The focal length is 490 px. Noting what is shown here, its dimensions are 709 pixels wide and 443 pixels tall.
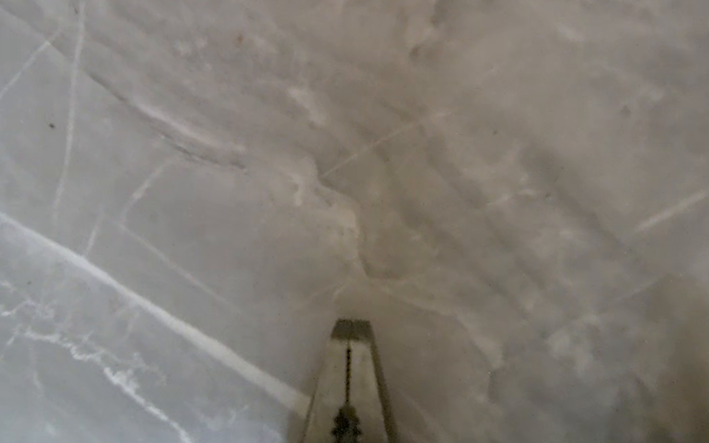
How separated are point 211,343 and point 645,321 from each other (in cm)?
8.4

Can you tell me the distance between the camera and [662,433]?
0.095m

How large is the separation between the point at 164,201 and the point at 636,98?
0.091 m

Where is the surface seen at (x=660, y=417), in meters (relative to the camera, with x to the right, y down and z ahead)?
(0.058, 0.034, 0.095)

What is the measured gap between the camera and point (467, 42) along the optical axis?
9.2 centimetres

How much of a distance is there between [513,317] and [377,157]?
0.126 ft

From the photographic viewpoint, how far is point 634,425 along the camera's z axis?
0.095 metres

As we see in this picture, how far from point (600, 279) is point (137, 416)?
96 millimetres

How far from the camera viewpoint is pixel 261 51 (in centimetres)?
9.4

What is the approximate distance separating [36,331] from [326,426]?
0.066 metres

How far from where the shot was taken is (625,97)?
0.298 ft

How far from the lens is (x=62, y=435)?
0.102 m

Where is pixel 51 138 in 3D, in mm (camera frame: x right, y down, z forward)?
(-62, -16, 98)

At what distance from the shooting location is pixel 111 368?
10.1 centimetres

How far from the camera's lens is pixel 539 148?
92 mm

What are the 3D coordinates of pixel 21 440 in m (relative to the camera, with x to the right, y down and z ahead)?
(-0.072, 0.044, 0.103)

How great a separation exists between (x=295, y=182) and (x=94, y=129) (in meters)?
0.043

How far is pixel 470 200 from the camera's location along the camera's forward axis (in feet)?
0.307
